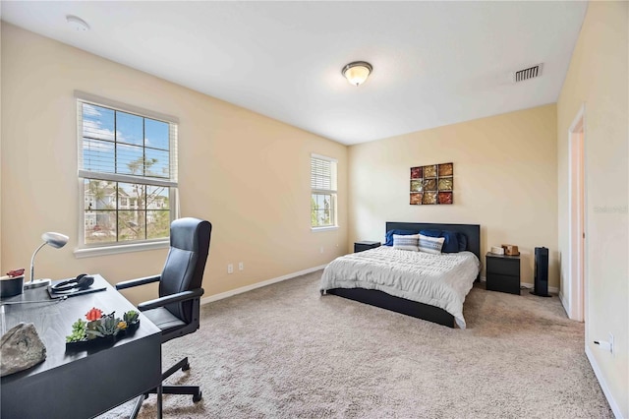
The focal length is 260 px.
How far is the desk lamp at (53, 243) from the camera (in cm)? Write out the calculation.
Opposite edges: (57, 232), (32, 289)
Real size ≈ 39.5 cm
Apparent size = √((57 − 32)² + (289 − 232)²) = 62 px
Depth = focal length × real size / apparent size = 260 × 39.5 / 62 = 165.6 cm
